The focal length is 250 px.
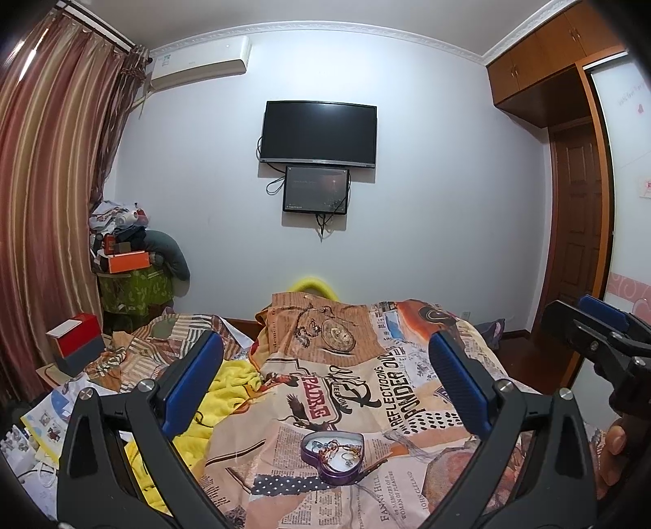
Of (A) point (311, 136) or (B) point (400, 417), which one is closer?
(B) point (400, 417)

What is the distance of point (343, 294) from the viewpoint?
171.5cm

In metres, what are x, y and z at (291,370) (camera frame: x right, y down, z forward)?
(-0.096, 0.299, 0.646)

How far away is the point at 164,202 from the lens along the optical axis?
61.15 inches

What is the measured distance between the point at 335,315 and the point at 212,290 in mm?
1143

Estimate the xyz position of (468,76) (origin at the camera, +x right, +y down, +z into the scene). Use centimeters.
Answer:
(120.6, -157.3, 141.3)

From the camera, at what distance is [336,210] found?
1533mm

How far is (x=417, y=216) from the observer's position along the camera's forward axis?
162.5 cm

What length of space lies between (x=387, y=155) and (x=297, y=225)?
2.542ft

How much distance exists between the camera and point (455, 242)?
166.4 cm

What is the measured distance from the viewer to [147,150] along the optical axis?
1.47 meters

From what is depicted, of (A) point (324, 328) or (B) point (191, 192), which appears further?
(B) point (191, 192)

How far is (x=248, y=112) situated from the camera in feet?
4.81

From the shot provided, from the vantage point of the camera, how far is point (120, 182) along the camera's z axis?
149.7cm

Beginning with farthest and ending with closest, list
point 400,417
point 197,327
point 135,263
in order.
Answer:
point 135,263
point 197,327
point 400,417

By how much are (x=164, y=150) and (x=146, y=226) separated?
2.072 ft

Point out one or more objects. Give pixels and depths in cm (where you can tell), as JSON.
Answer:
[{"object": "wooden door", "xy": [578, 212]}, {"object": "yellow blanket", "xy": [232, 387], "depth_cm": 52.1}, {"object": "wall TV", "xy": [317, 134], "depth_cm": 145.0}, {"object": "cluttered green bin", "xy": [134, 289], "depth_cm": 118.4}, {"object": "purple heart-shaped tin", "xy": [334, 458], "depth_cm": 29.3}]

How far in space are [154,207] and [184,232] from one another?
34.8 centimetres
